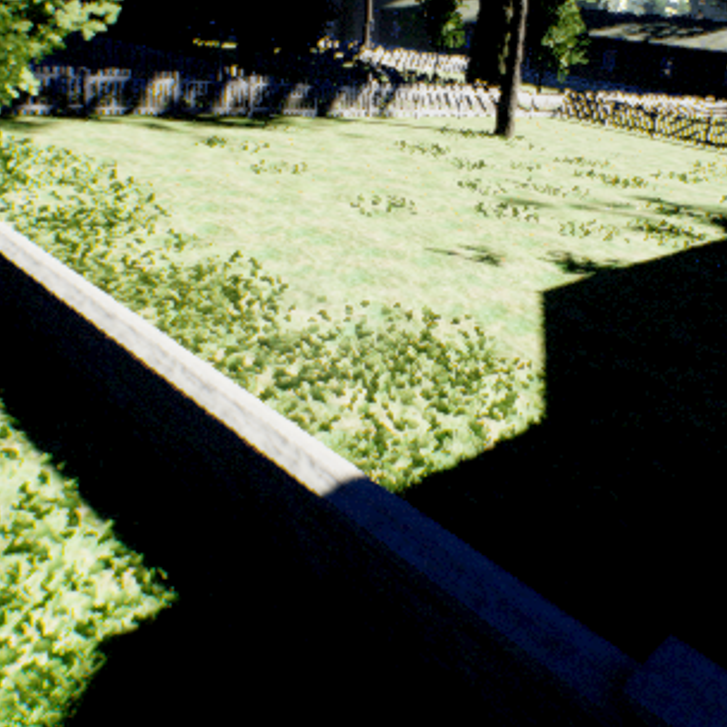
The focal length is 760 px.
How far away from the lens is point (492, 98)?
32573 millimetres

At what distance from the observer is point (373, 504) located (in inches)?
183

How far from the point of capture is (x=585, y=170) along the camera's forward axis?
69.2 feet

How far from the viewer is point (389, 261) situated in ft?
37.8

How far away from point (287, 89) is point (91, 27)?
20.1 meters

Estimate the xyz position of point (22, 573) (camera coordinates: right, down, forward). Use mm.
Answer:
(-2010, 1171, 5295)

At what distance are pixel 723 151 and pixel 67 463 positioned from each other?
30.3 metres

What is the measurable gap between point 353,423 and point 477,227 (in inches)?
302

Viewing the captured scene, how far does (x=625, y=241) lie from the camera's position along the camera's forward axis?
13.9 metres

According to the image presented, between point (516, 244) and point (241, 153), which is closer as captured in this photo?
point (516, 244)

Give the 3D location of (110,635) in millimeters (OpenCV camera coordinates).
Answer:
(-1342, 1406, 4822)

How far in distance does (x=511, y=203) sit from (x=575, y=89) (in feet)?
155

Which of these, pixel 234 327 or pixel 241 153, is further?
pixel 241 153

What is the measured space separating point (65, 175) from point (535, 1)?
26.9 metres

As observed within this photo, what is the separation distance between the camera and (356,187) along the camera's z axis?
15997 mm

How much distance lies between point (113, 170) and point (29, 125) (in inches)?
210

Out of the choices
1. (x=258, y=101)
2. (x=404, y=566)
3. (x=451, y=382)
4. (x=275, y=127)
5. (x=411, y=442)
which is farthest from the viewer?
(x=258, y=101)

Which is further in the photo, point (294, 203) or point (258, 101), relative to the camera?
point (258, 101)

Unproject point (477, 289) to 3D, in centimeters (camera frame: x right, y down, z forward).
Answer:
(164, -110, 1070)

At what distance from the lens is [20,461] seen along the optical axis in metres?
6.34

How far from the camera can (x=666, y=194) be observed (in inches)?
744

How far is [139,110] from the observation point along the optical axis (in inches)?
889

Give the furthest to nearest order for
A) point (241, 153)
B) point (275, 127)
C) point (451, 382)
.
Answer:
point (275, 127)
point (241, 153)
point (451, 382)
